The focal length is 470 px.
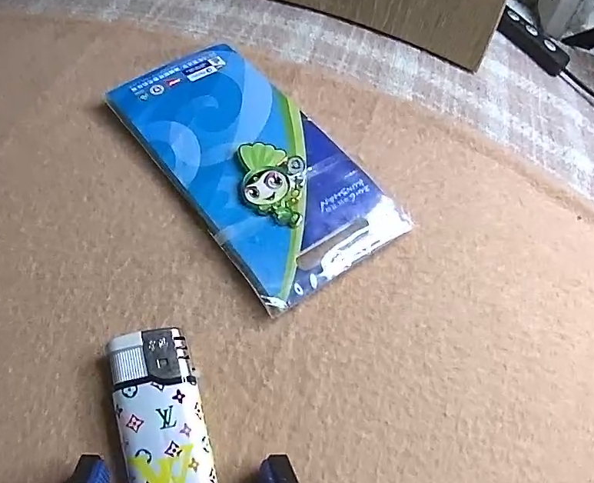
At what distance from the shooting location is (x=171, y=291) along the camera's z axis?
13.9 centimetres

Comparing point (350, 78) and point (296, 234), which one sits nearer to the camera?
point (296, 234)

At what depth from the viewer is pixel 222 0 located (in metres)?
0.226

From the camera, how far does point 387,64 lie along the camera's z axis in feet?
0.703

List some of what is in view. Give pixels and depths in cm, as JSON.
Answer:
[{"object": "blue card packet", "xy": [249, 175], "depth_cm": 15.4}]

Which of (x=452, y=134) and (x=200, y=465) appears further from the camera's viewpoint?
(x=452, y=134)

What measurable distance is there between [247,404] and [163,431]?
0.086 ft

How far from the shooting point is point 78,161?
159 millimetres

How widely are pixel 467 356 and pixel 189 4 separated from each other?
0.673ft

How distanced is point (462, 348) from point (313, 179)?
0.239 ft

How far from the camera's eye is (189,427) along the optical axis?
0.111 metres

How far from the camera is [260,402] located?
12.7 centimetres

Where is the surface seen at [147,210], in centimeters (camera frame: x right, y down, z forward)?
(-4.9, -1.1, 15.2)

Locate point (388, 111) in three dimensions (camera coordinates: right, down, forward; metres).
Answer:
(0.039, -0.055, 0.191)

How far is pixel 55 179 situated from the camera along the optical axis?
0.154m

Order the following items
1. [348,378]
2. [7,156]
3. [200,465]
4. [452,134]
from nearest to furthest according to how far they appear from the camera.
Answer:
[200,465] < [348,378] < [7,156] < [452,134]

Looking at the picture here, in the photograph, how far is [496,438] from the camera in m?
0.133

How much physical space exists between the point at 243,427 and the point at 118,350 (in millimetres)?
41
